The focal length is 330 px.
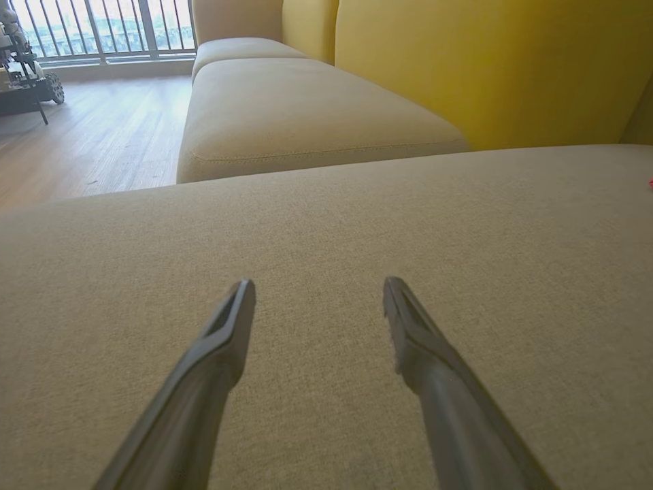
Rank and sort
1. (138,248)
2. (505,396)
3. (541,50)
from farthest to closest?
(541,50), (138,248), (505,396)

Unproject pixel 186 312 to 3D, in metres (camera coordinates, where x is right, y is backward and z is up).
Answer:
(-0.088, -0.208, -0.043)

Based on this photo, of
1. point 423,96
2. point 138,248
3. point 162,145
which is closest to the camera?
point 138,248

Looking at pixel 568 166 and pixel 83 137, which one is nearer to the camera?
pixel 568 166

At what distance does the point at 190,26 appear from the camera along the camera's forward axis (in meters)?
2.848

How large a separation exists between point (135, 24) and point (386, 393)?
11.999ft

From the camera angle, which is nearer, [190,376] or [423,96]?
[190,376]

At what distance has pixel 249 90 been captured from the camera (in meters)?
0.812

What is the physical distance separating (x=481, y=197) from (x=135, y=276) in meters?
0.312

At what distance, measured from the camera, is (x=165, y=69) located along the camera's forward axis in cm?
281.8

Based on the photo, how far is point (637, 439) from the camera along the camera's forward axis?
0.157m

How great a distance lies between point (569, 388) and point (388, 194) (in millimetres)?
214

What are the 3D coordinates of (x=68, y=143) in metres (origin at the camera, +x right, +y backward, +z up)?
(-1.228, -1.504, 0.481)

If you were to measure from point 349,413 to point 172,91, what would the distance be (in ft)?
9.105

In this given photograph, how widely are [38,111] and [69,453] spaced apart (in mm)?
2675

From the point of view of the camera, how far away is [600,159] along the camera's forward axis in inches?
16.12

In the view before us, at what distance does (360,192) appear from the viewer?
33.9 cm

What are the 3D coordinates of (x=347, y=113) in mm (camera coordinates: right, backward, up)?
(41, -653, 260)

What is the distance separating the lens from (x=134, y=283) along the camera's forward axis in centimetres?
22.9

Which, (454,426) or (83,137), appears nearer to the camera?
(454,426)

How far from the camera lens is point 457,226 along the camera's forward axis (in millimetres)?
287

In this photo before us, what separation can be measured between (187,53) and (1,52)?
141.6 cm

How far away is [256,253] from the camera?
0.256m
